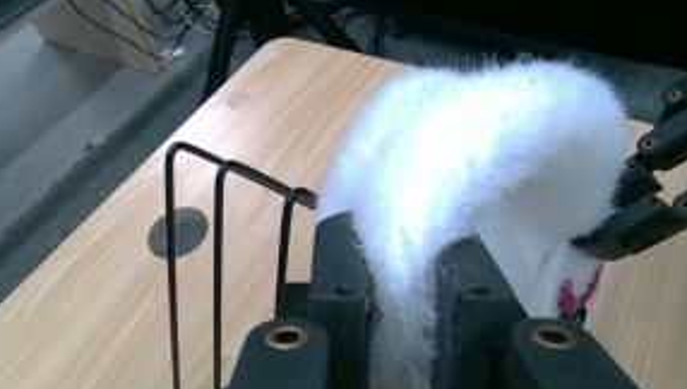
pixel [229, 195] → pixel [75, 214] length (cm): 102.5
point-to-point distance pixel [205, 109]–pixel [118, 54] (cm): 130.4
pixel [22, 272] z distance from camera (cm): 118.1
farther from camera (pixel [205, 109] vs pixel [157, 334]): pixel [205, 109]
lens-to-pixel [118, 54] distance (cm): 162.3
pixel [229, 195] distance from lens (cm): 42.3
